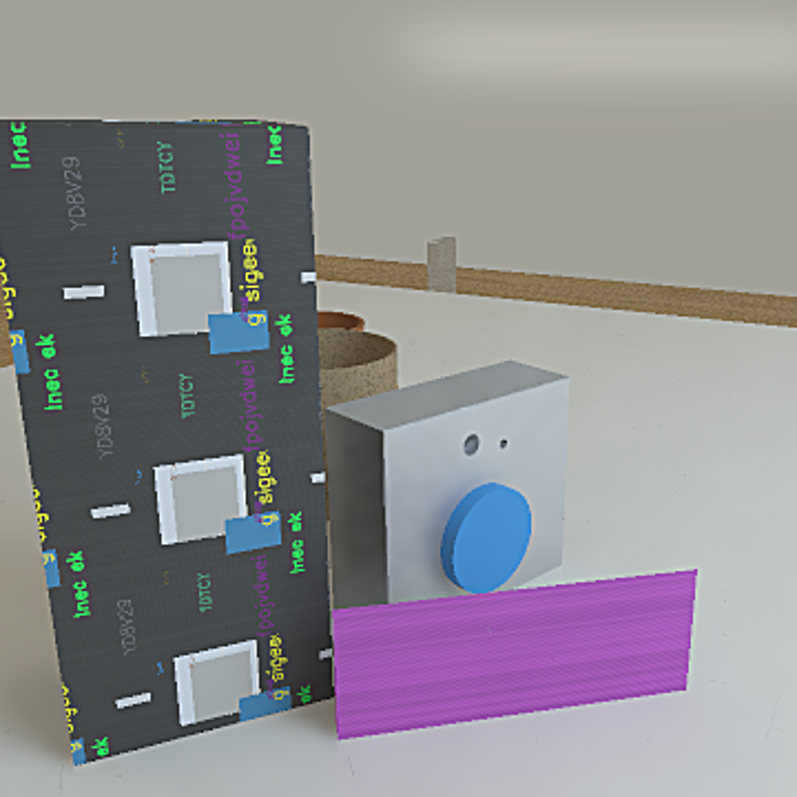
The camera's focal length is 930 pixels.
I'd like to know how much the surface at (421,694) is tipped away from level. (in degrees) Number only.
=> 90
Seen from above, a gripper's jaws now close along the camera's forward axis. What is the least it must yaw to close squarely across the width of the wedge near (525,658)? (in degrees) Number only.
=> 8
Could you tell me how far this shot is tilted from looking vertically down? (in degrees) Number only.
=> 72
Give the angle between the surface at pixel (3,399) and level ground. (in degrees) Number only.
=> 0
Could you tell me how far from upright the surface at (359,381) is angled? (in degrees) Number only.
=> 0
